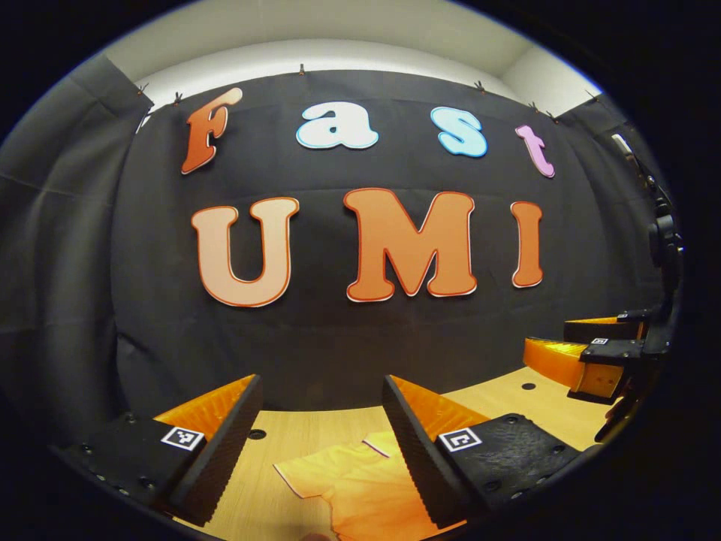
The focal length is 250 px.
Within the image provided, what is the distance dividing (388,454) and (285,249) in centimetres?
64.4

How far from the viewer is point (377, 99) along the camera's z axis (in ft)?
2.087

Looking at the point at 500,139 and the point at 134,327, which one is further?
the point at 500,139

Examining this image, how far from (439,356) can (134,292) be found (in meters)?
0.963

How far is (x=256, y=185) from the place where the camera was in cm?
59.8

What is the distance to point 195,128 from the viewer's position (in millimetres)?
558

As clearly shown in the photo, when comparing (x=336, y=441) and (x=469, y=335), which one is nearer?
(x=336, y=441)

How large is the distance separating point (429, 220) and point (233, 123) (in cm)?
73.4

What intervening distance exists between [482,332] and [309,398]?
1.962 ft

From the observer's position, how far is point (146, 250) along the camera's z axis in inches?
19.64

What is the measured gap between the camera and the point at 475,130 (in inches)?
26.22

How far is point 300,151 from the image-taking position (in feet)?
2.020

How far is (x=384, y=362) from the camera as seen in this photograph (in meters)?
0.660

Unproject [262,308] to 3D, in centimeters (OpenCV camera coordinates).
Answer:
(-26.3, 11.7, 60.2)

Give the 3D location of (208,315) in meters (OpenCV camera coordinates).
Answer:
(-0.428, 0.145, 0.573)

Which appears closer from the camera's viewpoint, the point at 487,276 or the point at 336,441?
the point at 336,441

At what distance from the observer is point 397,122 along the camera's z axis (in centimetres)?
65.0

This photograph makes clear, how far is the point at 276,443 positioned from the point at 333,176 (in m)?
0.829

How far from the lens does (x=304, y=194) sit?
2.028ft

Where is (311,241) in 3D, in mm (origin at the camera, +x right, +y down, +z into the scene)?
(-129, -87, 620)

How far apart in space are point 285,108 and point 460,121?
0.615m
